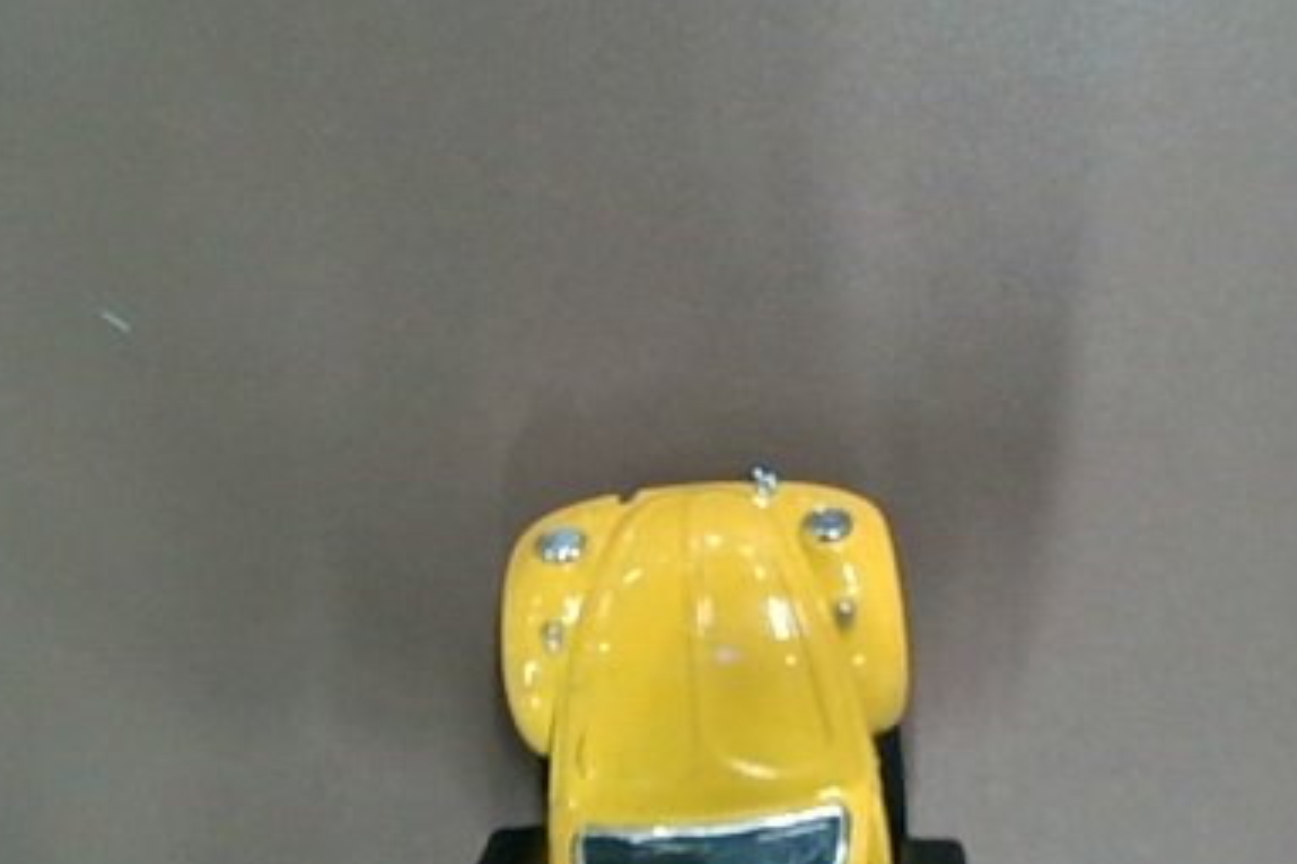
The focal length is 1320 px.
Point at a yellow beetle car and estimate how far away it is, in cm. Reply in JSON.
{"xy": [702, 631], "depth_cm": 13.9}
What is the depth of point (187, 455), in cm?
16.2
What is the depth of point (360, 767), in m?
0.167
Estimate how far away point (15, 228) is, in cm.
15.8
